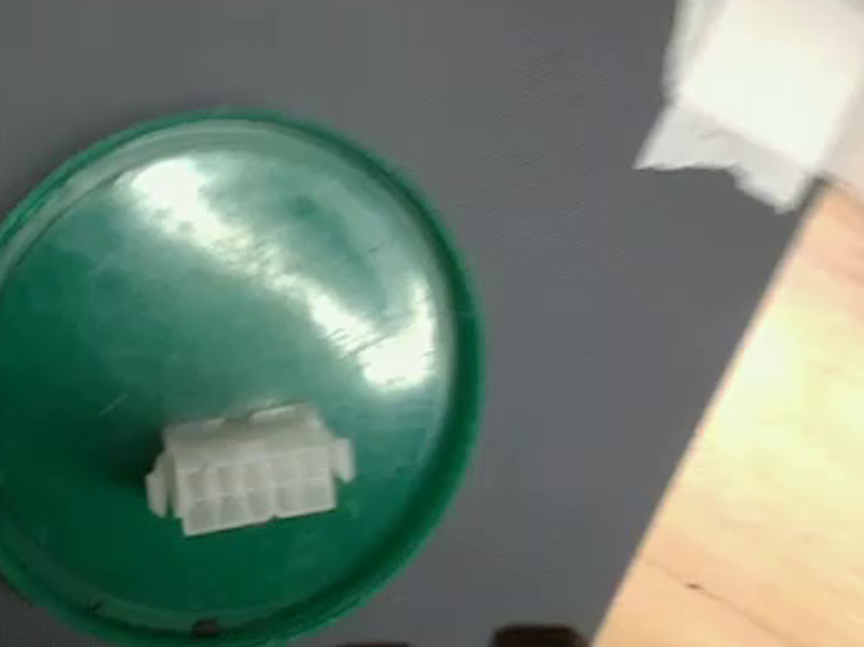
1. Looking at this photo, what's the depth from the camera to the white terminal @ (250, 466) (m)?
~0.22m
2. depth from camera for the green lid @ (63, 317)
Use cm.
~24cm
